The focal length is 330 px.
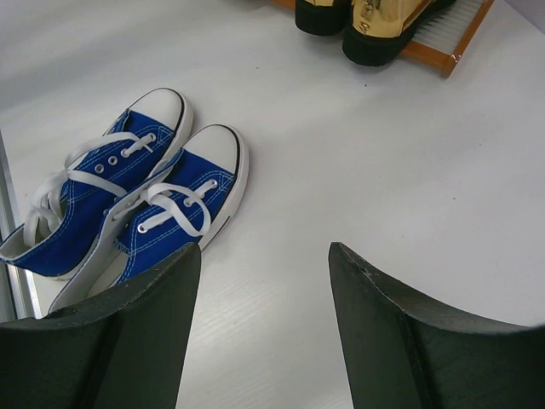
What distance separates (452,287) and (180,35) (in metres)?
0.48

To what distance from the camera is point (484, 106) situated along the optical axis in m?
0.40

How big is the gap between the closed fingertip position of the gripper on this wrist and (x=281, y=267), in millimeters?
204

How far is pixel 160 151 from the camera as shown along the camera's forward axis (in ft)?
1.21

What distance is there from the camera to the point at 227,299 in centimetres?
33.9

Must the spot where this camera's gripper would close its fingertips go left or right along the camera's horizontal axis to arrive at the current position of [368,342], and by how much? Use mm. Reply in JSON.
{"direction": "right", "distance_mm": 31}

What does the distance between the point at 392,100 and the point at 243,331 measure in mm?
323

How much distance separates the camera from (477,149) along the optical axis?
1.258 ft

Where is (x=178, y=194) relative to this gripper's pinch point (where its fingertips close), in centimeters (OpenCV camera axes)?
(-8.7, -3.2, 17.5)

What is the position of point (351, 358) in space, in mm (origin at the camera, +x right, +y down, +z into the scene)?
(27, 52, 114)

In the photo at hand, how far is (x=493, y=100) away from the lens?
1.333 feet

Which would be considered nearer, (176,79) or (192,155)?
(192,155)

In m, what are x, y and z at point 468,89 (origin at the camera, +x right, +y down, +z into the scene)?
(0.247, -0.149, 0.415)

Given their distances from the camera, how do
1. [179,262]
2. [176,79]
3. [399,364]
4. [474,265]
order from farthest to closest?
[176,79] → [474,265] → [179,262] → [399,364]

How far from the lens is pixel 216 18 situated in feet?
1.60

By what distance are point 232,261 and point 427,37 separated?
0.37 metres

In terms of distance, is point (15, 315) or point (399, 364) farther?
point (15, 315)

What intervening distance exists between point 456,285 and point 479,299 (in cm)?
2.4

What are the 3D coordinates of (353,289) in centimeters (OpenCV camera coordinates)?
(2.7, 2.7, 10.9)

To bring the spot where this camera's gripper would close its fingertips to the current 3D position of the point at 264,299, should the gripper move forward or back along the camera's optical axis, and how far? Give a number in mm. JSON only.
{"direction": "forward", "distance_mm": 188}

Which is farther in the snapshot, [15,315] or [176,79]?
[176,79]

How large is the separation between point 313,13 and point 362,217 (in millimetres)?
255

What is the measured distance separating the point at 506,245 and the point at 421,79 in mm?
226

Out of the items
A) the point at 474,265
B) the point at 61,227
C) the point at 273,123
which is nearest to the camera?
the point at 61,227

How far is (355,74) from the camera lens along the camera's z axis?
434 mm

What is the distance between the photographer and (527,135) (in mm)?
386

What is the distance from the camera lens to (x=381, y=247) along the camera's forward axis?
349 mm
